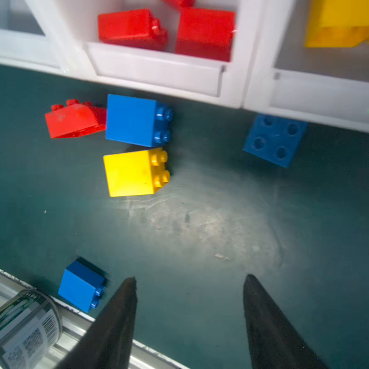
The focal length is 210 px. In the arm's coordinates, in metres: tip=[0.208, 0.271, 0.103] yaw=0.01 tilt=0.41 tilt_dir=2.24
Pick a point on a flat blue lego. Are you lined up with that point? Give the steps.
Flat blue lego: pixel (274, 141)
Spot straight below the gripper: (209, 215)
Gap right in the picture ~ 0.047 m
Gap up in the picture ~ 0.062 m
Picture right, in the arm's axes = (cos(yaw), sin(yaw)) = (cos(0.01), sin(0.01)) = (1.000, 0.010)
Picture up, in the arm's axes = (-sin(yaw), cos(yaw)) = (-0.010, 1.000)
Move = gap right * picture right + gap up * picture up = 0.047 * (1.000, 0.010) + 0.062 * (-0.010, 1.000) = (0.046, 0.062) m
Goal = tip + move = (0.208, 0.271) + (0.046, 0.062) = (0.254, 0.333) m
Length of the move = sqrt(0.046**2 + 0.062**2) = 0.077 m
Lined up (within 0.02 m)? 0.077 >= 0.02, so no
